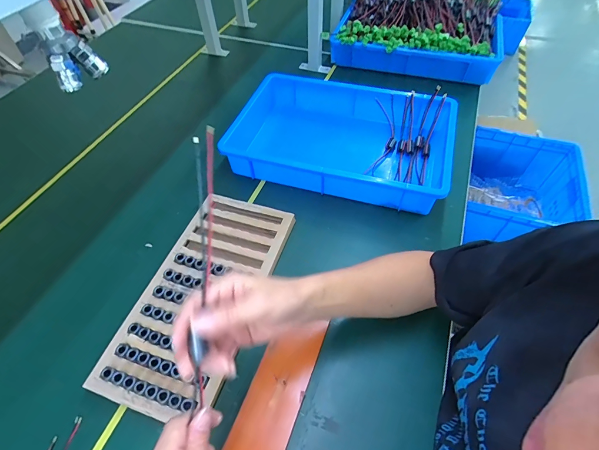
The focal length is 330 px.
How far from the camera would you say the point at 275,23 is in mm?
889

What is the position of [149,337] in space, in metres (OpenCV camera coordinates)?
(-0.212, 0.159, 0.468)

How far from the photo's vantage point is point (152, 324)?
0.479 m

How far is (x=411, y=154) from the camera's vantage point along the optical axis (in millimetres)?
698

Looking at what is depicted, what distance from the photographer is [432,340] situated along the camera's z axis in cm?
46.3

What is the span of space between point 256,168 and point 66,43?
0.346 metres

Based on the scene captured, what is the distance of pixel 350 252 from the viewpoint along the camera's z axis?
60.4cm

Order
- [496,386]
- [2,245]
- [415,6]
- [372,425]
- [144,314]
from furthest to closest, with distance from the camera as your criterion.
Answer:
[415,6]
[2,245]
[144,314]
[372,425]
[496,386]

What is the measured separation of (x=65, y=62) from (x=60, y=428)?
0.444m

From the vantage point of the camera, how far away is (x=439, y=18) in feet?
2.436

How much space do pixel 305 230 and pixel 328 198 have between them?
91 mm

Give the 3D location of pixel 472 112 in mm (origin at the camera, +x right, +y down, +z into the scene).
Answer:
(469, -304, 898)

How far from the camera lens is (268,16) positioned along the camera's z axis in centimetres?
89.7

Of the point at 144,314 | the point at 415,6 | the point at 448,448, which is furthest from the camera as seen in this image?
the point at 415,6

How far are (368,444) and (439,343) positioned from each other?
6.34 inches

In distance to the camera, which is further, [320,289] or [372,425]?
[372,425]

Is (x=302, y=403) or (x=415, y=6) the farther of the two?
(x=415, y=6)

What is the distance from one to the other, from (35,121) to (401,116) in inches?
36.17

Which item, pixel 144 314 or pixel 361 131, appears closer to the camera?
pixel 144 314

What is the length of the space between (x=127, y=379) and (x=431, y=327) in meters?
0.417

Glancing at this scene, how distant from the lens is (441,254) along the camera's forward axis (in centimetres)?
44.6

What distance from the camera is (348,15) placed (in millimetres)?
814

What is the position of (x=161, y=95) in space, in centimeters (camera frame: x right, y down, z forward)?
(-34.8, -32.7, 83.5)
